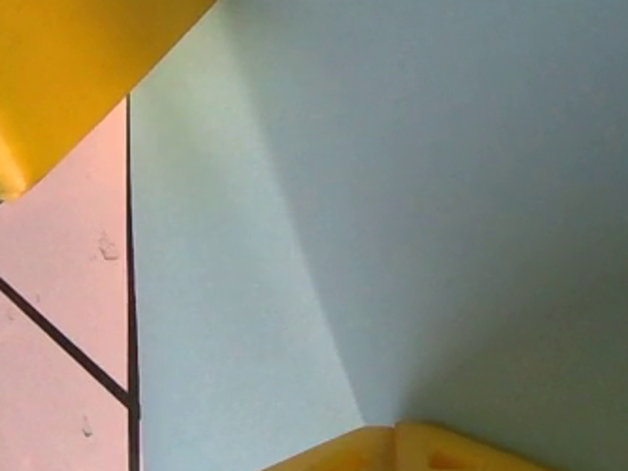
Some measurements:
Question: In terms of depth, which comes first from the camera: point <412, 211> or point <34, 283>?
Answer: point <412, 211>

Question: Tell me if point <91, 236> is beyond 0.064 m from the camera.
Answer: yes

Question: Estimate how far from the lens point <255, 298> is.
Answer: 0.11 m

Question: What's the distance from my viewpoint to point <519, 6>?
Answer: 0.07 m

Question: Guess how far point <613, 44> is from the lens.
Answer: 0.06 m

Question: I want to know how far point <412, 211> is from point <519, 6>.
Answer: 0.03 m

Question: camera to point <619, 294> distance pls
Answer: 0.07 m

